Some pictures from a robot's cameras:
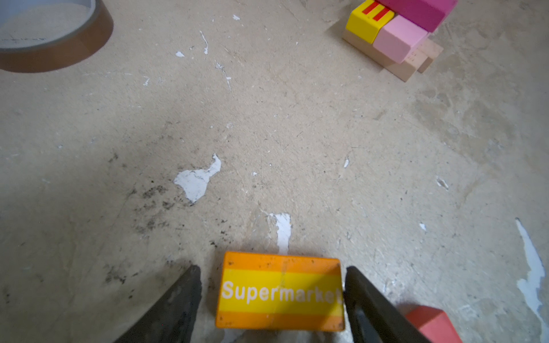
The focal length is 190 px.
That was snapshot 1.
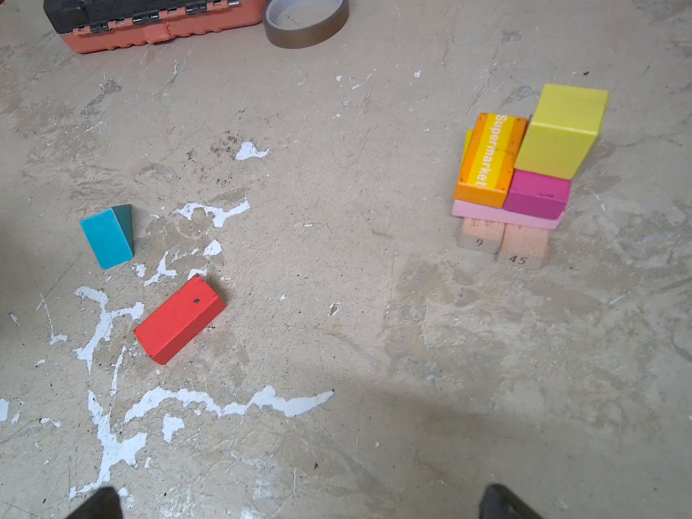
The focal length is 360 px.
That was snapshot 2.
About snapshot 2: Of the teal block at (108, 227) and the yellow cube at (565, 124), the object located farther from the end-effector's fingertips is the teal block.
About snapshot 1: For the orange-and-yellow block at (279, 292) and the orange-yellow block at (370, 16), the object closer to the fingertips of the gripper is the orange-and-yellow block.
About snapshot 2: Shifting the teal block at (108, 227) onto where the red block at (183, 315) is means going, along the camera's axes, 7.5 cm right, 6.6 cm down and 4.4 cm back.
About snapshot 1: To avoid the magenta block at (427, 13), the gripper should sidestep left.
